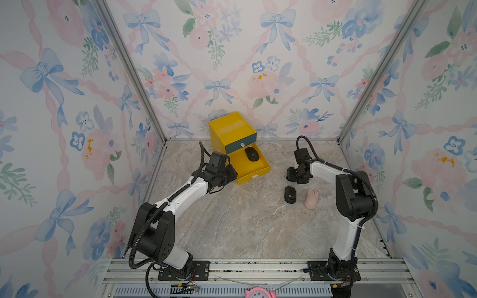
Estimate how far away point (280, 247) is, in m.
0.821
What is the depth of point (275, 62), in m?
0.904
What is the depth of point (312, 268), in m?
0.764
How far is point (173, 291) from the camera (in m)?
0.743
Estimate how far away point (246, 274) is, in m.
0.758
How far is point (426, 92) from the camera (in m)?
0.690
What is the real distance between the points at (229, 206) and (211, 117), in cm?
54.6
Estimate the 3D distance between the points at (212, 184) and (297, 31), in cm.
74.3
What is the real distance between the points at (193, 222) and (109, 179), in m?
0.402
